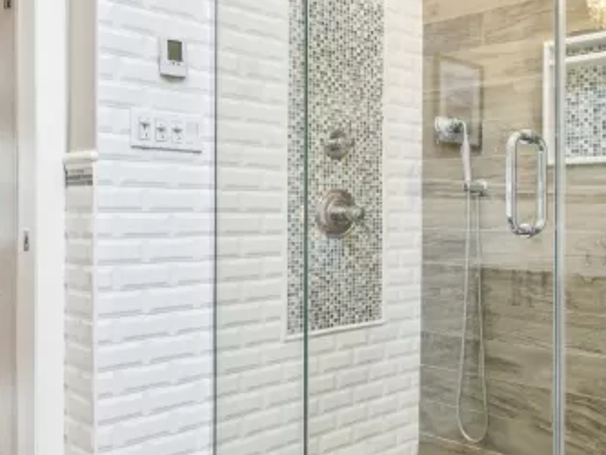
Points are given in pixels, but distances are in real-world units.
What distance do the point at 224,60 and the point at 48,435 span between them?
3.94 feet

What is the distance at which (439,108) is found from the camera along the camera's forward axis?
7.70 ft

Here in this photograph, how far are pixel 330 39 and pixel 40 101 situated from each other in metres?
0.85

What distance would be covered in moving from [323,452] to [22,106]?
1.34 meters

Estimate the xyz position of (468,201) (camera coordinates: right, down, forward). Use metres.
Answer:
(0.54, -0.09, 2.30)

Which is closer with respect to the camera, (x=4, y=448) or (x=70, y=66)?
(x=70, y=66)

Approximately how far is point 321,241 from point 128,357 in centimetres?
65

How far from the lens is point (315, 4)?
2295 mm

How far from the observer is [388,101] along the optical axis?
2385 millimetres

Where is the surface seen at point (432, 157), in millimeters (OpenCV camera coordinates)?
(424, -229, 2335)

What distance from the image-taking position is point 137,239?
2166 mm

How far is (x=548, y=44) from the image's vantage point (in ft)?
7.03

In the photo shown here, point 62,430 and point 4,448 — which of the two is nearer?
point 62,430

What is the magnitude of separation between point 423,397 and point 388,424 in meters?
0.15

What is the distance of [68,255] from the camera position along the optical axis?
220 cm

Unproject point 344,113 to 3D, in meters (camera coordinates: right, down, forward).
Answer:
(0.14, -0.37, 2.35)

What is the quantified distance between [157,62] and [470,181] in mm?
998

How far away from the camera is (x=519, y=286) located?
2.26 metres

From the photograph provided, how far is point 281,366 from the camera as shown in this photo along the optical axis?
2330 mm

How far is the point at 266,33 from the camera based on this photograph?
2.34 m
